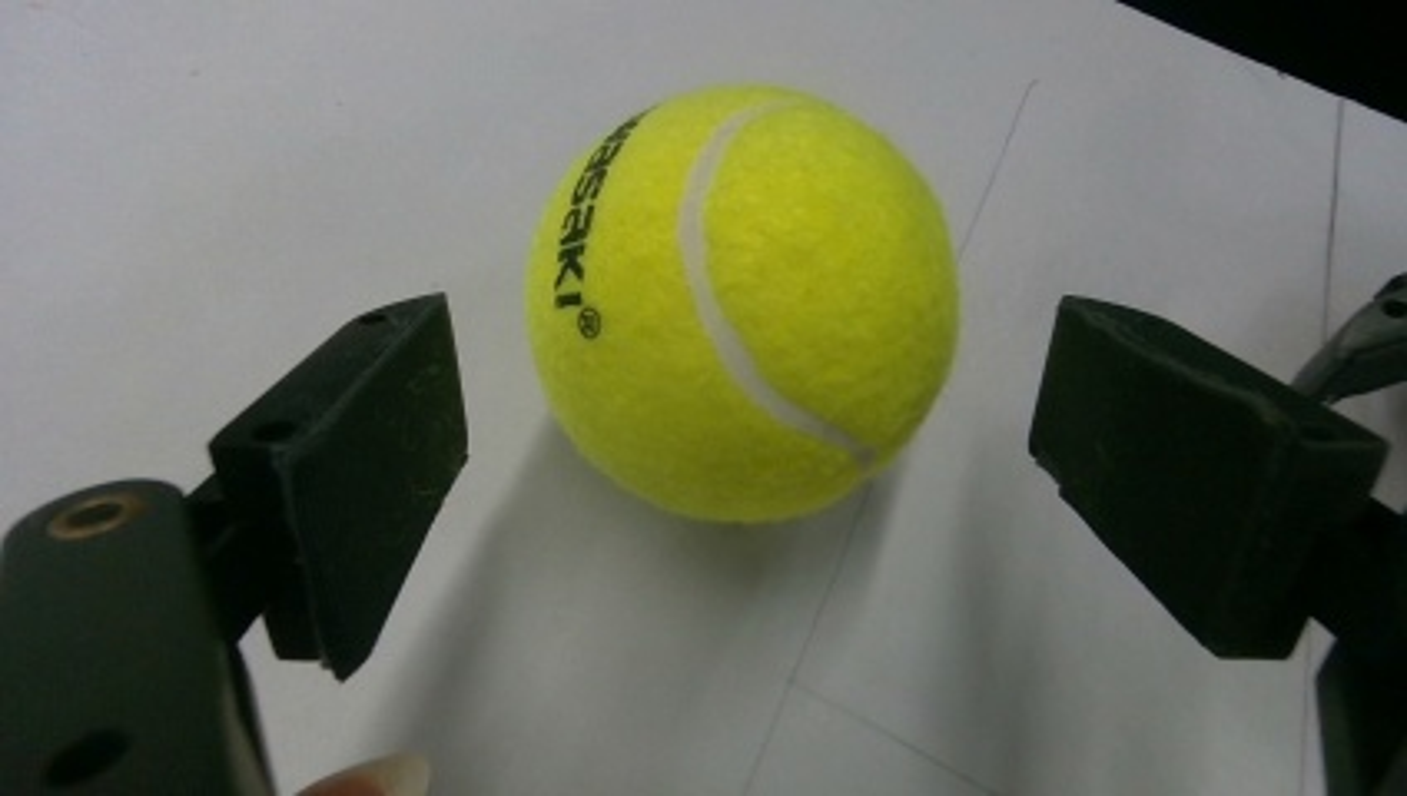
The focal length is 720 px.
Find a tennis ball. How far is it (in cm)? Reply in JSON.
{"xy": [744, 273], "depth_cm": 8.5}
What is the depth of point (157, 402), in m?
0.13
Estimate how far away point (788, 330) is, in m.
0.09
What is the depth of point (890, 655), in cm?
13.0
